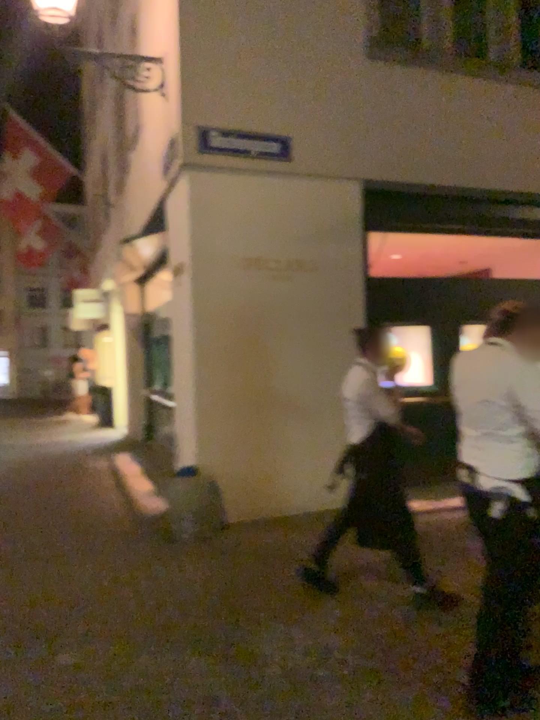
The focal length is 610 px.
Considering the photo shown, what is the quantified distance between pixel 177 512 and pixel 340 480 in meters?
1.58

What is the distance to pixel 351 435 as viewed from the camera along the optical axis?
11.7 ft

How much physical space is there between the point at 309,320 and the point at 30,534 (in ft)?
9.10

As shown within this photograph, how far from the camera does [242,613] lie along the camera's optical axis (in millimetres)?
3486

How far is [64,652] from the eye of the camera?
10.1ft

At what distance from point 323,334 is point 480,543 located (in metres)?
1.65

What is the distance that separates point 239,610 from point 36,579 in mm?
1408

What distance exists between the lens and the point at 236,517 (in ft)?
16.1

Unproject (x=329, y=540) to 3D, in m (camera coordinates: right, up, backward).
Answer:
(0.39, -1.20, -3.90)

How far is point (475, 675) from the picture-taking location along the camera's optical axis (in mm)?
2746

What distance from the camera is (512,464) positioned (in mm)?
2447

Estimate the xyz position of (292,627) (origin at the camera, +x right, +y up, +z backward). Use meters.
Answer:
(0.13, -1.49, -3.31)

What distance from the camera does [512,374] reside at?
2.43m

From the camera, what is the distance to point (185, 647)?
3.12 metres

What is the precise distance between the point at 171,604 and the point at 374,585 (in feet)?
4.16

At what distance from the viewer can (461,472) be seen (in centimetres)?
254

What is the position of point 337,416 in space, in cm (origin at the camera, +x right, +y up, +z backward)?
(42, -39, -369)

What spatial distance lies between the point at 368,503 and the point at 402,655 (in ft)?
3.07
